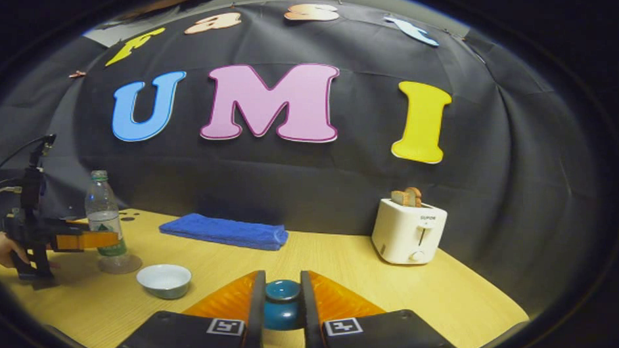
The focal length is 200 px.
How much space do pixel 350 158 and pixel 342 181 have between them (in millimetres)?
75

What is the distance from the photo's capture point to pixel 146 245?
317 millimetres

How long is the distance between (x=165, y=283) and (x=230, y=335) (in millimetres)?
262

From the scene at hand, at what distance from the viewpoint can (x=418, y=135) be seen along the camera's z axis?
51.4 centimetres

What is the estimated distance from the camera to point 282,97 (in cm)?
49.2

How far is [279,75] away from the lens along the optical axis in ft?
1.58

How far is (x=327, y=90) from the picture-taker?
0.49m

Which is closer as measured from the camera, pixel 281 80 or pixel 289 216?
pixel 281 80

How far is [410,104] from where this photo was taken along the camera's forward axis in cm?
49.7

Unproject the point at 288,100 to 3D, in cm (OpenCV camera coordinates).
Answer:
(-4.7, -22.5, 49.4)

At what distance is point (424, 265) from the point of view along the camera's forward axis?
365 millimetres

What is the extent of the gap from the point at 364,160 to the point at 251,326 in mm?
515

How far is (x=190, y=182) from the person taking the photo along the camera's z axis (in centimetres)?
53.8

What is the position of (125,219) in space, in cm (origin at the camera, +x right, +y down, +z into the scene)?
(-64.0, 14.3, 44.2)

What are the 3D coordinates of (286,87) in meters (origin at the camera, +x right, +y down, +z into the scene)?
(-0.052, -0.274, 0.486)

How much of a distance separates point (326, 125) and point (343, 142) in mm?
66

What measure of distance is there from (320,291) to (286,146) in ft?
1.49

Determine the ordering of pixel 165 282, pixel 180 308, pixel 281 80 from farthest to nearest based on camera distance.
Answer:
pixel 281 80, pixel 165 282, pixel 180 308

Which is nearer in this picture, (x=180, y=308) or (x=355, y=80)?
(x=180, y=308)

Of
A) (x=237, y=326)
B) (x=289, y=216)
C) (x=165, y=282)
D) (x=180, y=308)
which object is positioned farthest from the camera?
(x=289, y=216)

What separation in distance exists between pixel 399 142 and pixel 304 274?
510 millimetres

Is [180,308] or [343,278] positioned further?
[343,278]

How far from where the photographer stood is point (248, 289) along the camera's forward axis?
0.312 ft
